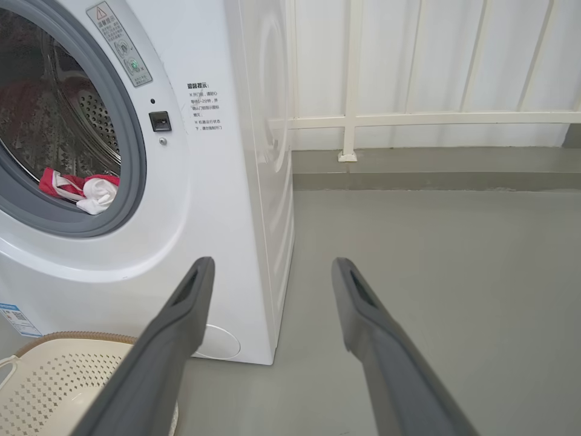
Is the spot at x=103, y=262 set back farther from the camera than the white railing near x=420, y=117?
no

